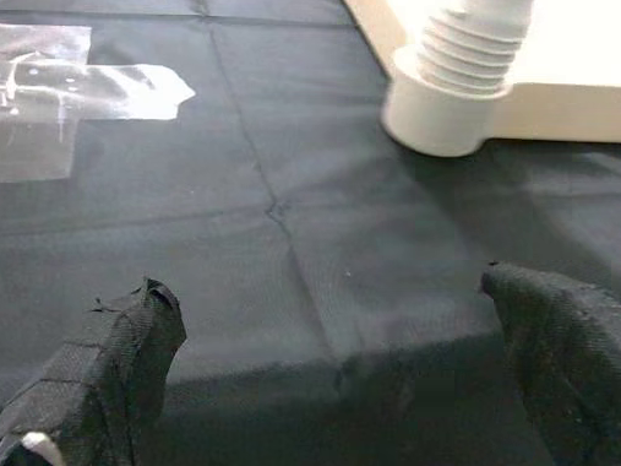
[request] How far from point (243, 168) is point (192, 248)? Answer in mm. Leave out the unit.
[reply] 56
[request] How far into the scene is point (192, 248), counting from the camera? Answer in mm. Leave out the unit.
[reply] 187
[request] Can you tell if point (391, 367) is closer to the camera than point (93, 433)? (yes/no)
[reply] No
